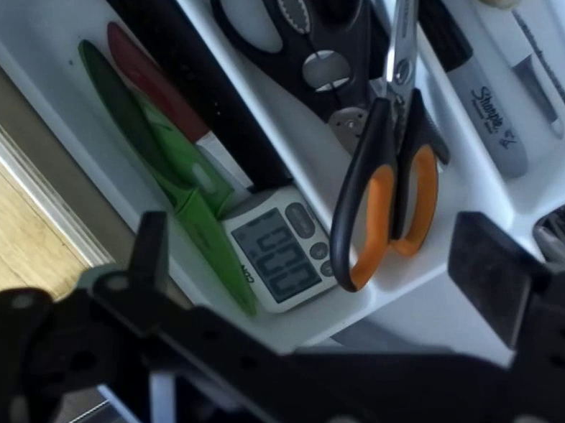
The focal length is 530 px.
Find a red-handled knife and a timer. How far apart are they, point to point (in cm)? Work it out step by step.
Red-handled knife: at (157, 82), depth ≈ 31.7 cm
Timer: at (279, 251), depth ≈ 34.6 cm
Offset across the image ≈ 13.1 cm
Depth offset = 34.6 - 31.7 = 2.9 cm
Straight-line distance = √(offset across the image² + depth offset²) = √(13.1² + 2.9²) = 13.4 cm
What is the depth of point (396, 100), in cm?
28.2
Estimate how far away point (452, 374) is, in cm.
9.0
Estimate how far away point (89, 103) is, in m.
0.32
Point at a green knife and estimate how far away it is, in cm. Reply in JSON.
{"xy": [210, 245], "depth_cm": 34.5}
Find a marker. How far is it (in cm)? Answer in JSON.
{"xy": [487, 103], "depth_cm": 31.7}
